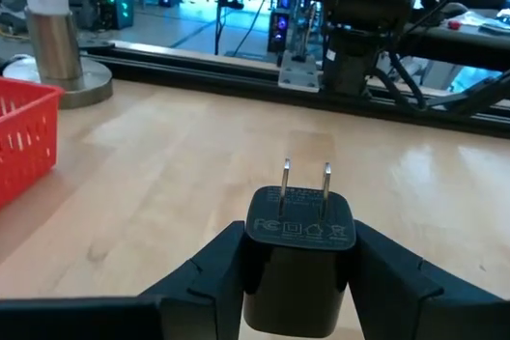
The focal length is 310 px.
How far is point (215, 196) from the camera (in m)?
0.223
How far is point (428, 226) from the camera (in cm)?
22.4
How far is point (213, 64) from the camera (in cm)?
42.6
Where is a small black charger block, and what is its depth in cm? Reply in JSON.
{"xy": [301, 235], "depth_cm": 8.4}
